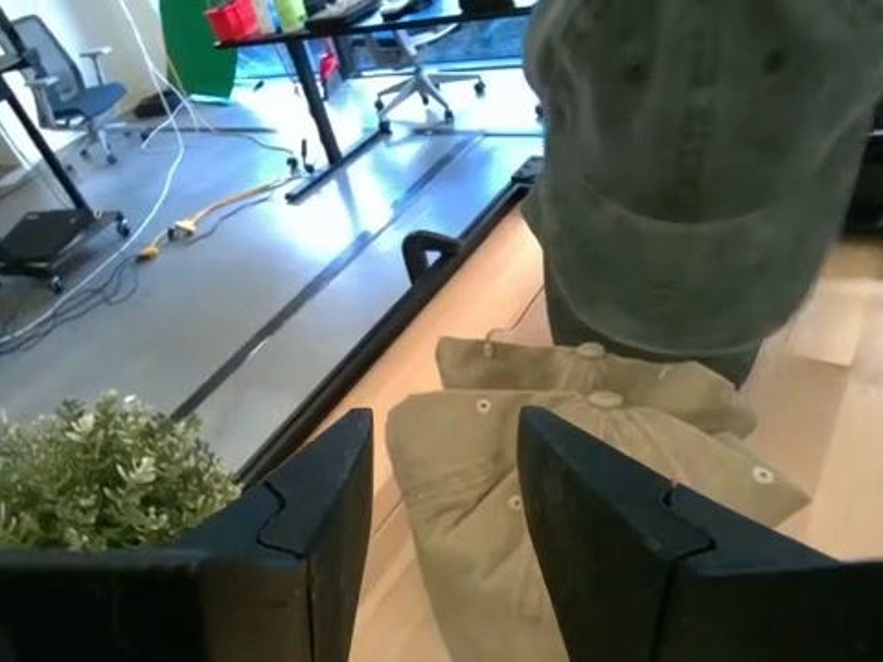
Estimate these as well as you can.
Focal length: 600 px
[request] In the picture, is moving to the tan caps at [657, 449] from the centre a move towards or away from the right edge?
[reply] towards
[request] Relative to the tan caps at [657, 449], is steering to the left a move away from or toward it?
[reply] away from
